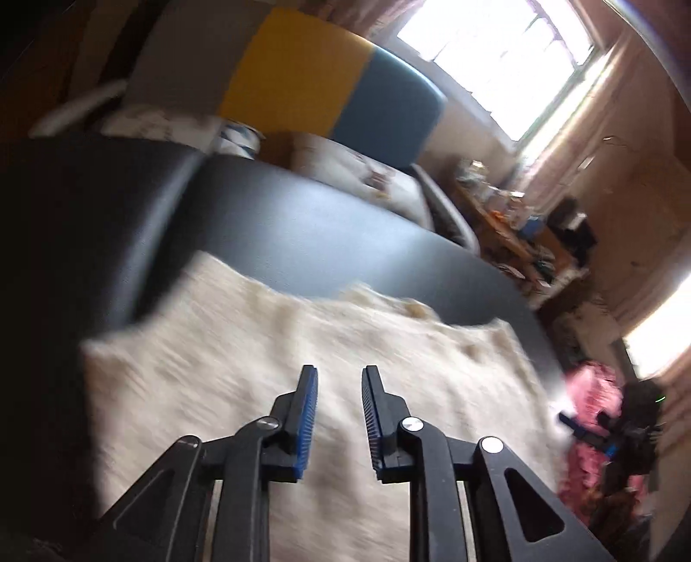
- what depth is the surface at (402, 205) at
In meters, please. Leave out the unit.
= 0.802
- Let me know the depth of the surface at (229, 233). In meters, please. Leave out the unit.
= 0.271
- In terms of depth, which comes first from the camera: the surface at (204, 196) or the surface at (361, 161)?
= surface at (204, 196)
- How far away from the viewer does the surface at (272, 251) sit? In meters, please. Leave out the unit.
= 0.288
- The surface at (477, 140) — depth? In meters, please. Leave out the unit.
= 1.182
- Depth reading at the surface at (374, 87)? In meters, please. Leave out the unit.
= 0.689
